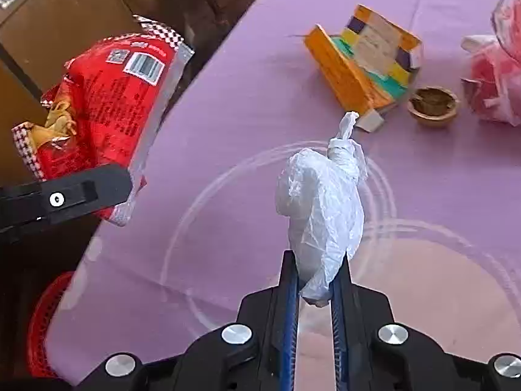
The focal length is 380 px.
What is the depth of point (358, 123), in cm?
25.2
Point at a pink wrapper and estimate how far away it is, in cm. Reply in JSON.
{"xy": [510, 69], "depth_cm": 18.1}
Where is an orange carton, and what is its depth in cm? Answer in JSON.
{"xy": [358, 63], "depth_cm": 29.3}
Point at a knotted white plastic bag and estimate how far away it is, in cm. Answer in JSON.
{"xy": [322, 204], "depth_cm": 10.6}
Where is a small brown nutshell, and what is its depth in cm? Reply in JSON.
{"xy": [437, 103], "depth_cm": 23.2}
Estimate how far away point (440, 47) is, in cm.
28.4
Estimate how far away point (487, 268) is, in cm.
17.2
